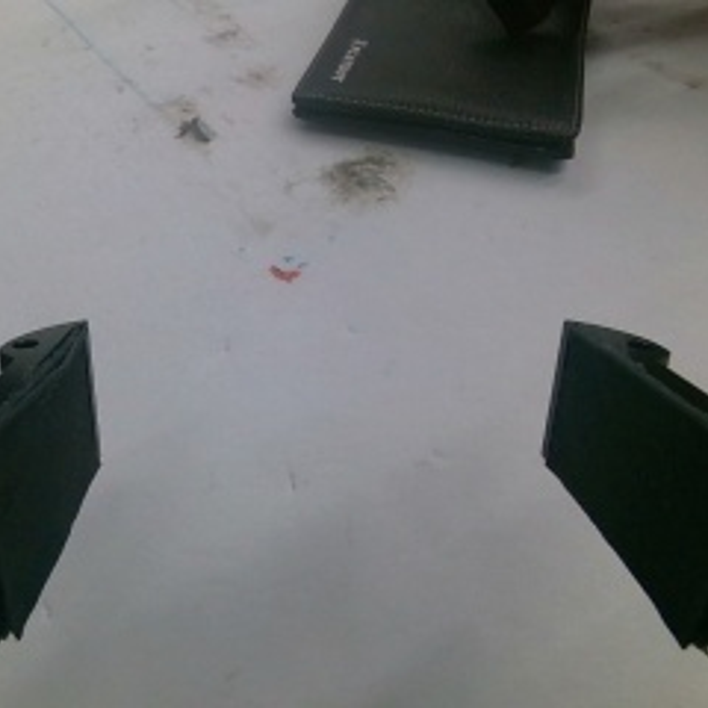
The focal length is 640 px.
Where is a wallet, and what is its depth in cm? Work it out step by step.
Pixel: (449, 75)
Endpoints: (310, 62), (584, 80)
Apparent size = √((584 - 310)² + (80 - 62)²) = 275 px
Actual size ≈ 9.8 cm
Distance = focal length · actual size / apparent size = 640 · 9.8 / 275 = 22.8 cm
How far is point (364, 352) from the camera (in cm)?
17.1
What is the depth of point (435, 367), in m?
0.168
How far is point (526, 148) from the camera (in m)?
0.226
